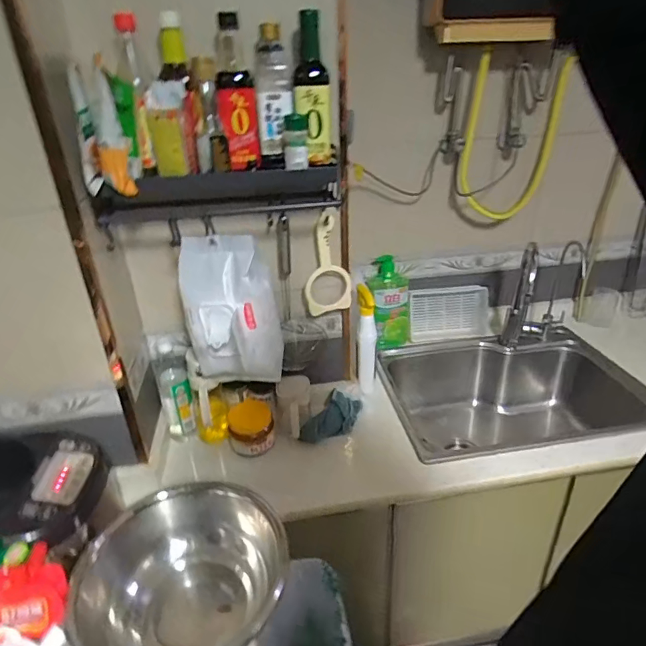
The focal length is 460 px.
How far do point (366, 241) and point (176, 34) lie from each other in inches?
30.43

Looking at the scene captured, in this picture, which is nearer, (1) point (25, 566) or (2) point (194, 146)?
(1) point (25, 566)

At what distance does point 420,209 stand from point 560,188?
1.136 ft

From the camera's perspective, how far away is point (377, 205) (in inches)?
45.48

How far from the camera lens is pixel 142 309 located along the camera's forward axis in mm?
883

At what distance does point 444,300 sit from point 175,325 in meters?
0.733

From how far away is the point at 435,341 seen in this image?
129.0 centimetres

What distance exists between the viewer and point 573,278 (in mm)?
1296

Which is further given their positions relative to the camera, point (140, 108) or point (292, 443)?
point (292, 443)

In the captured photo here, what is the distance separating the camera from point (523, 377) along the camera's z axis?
4.204 feet

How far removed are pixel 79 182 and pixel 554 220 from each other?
3.796 ft

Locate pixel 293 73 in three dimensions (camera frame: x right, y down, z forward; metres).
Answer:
(-0.045, -0.384, 0.704)

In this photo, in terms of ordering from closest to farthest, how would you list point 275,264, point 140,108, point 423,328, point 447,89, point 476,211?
point 140,108
point 275,264
point 447,89
point 476,211
point 423,328

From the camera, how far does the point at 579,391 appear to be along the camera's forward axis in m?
1.276

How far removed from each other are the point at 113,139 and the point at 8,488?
0.588 metres

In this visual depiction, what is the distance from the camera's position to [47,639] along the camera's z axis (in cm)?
56.7

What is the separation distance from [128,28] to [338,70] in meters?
0.319

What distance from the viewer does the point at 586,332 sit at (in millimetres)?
1324

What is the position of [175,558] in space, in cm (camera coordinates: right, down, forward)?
(-22.8, 36.5, 70.7)

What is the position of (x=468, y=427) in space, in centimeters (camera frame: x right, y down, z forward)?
(43.7, 31.4, 137.1)

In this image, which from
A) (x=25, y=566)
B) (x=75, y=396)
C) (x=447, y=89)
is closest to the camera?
(x=25, y=566)

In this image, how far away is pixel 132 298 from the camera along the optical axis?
0.860 m
